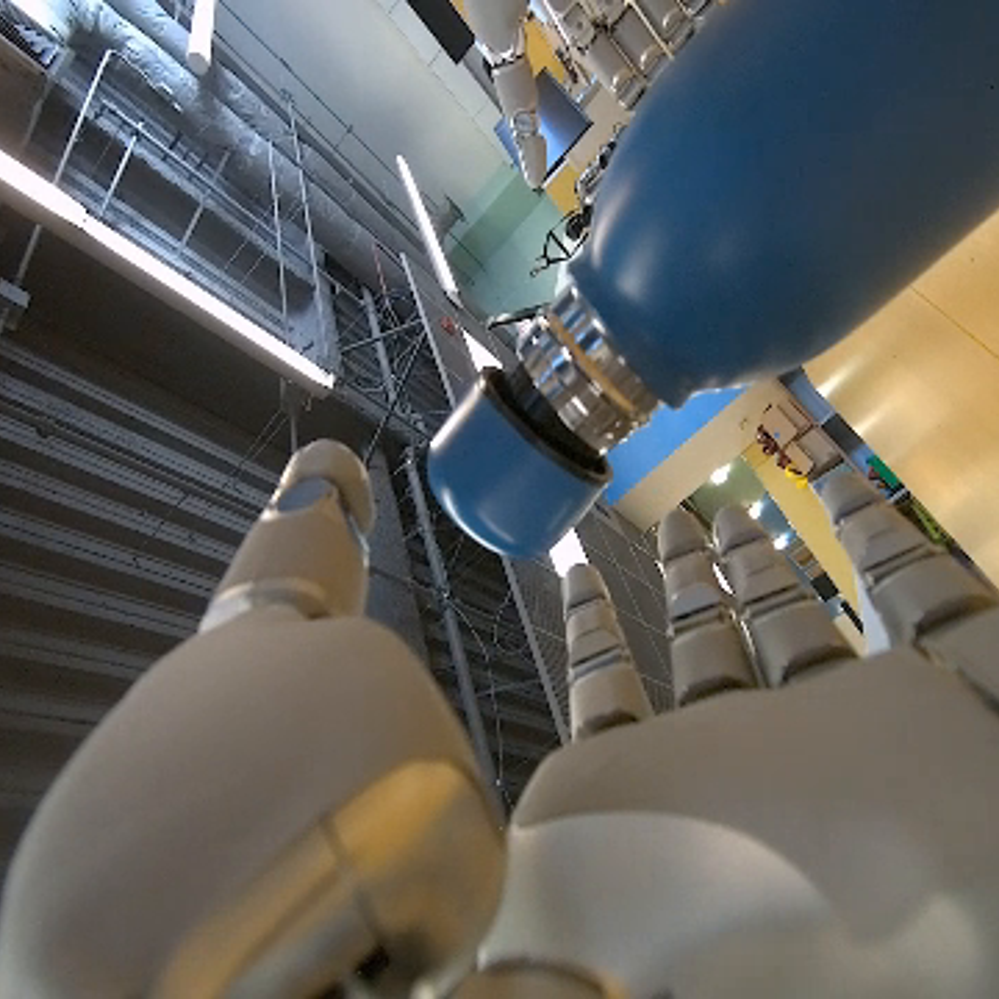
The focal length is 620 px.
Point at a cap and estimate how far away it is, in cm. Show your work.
Location: (500, 473)
Endpoints: (456, 411), (566, 528)
Size in pixels = √((566 − 456)² + (528 − 411)²) = 161 px
Physical size ≈ 3.8 cm
Distance from the camera = focal length × physical size / size in pixels = 620 × 3.8 / 161 = 14.6 cm
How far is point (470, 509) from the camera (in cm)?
15.0
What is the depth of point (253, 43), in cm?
466.7
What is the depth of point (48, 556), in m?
2.667
